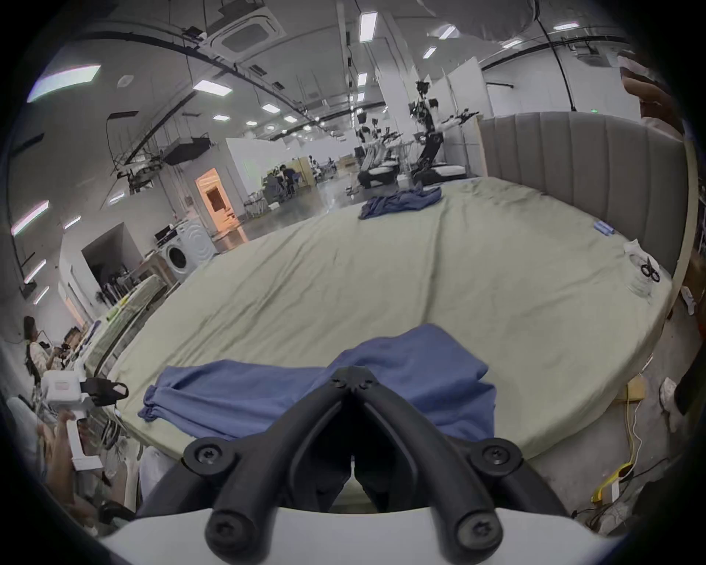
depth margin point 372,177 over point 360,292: 3319 mm
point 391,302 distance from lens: 367 mm
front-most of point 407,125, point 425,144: Point 425,144
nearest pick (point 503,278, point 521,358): Point 521,358
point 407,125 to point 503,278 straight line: 6330 mm
